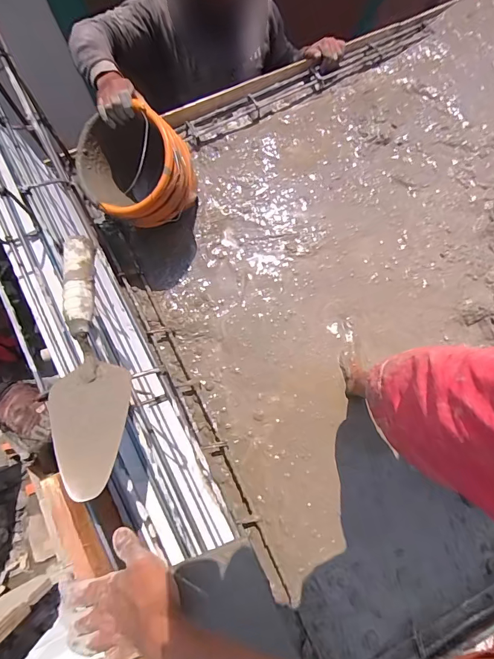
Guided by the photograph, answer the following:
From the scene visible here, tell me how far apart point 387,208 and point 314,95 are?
0.449 metres

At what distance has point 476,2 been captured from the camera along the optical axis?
4.102 ft

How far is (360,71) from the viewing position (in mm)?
1235

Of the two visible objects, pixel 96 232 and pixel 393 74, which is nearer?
pixel 96 232

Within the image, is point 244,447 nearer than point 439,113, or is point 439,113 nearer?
point 244,447

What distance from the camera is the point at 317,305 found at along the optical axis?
1.055 m

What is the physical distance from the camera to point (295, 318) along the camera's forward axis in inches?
41.10

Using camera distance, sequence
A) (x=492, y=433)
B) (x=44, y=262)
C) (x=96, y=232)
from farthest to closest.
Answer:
(x=96, y=232), (x=44, y=262), (x=492, y=433)

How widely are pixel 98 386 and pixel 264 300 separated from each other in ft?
2.219

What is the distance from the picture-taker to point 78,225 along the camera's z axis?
83.7 centimetres

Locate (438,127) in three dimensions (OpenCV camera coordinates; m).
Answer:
(0.599, -0.629, 1.177)

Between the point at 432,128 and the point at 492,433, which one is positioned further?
the point at 432,128

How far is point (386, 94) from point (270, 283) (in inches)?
28.90

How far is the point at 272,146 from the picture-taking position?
1164 millimetres

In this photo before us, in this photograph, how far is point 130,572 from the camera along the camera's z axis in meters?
0.359

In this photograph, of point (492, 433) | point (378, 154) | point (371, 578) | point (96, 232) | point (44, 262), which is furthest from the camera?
point (378, 154)

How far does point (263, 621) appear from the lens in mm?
858

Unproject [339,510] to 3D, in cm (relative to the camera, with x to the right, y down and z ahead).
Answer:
(23.5, 45.8, 95.4)

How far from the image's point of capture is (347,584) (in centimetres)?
89.9

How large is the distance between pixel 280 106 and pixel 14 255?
972 millimetres

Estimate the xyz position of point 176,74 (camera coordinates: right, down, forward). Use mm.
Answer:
(-257, -923, 1362)

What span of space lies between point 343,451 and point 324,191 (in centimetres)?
75.1

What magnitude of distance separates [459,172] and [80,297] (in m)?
1.178
